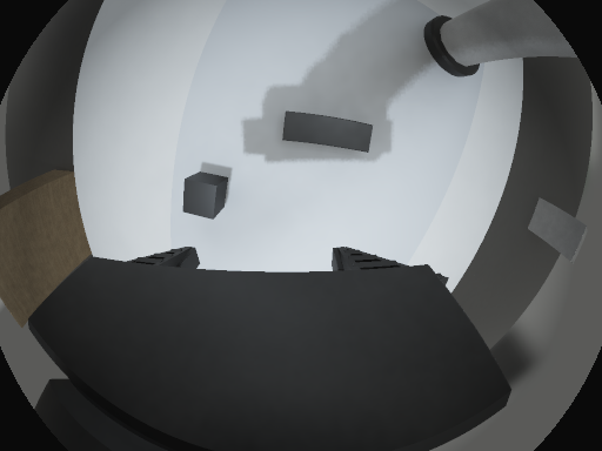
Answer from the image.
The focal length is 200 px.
Straight-line distance, the block at (327, 130) to the cube at (205, 194) in cm? -> Roughly 13.7 cm.
Along the viewing direction, how far away is pixel (147, 75) in cm? -> Roughly 15.2 cm.
Could you estimate how far the block at (327, 130) is from the camera in cm? -> Roughly 18.0 cm.
Is the distance from the camera to the cube at (205, 194) smaller than the distance from the camera to pixel (262, 243)? Reply YES or NO. -> YES.
Pixel (434, 118): less than 8 cm from camera? Reply YES or NO. -> NO.
Report the depth value at pixel (301, 118). Give it in cm. -> Roughly 17.4 cm.
Depth of pixel (97, 226) from the viewer in cm? -> Roughly 24.1 cm.
From the camera's point of view, is pixel (240, 103) or pixel (241, 181) farther away? -> Pixel (241, 181).
